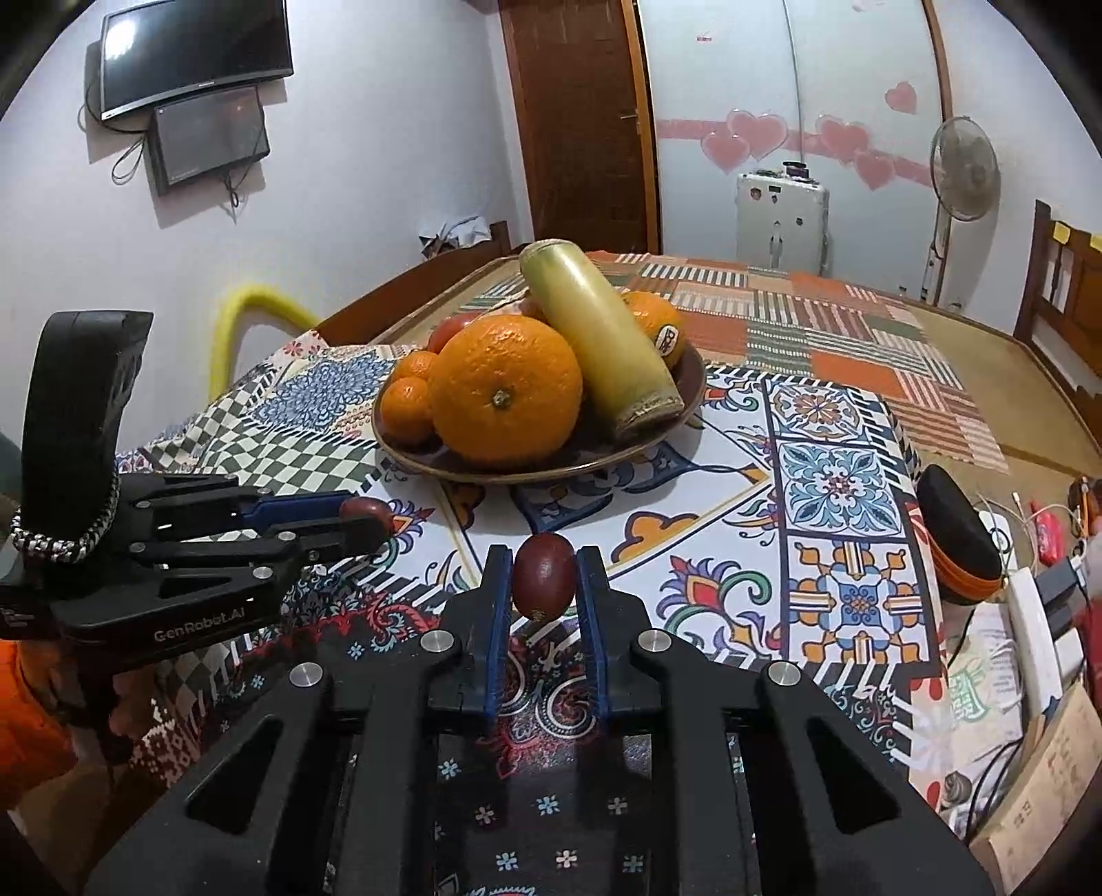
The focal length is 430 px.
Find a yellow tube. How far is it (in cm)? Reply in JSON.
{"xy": [250, 297], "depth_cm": 106.7}
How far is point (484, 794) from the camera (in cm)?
9.7
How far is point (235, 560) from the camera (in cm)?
11.3
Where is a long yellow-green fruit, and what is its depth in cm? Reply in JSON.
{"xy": [625, 374], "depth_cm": 17.3}
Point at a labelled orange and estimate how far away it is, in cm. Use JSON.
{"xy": [507, 378], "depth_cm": 15.9}
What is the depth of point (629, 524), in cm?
17.8
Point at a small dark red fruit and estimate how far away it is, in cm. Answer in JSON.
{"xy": [545, 573], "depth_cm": 11.9}
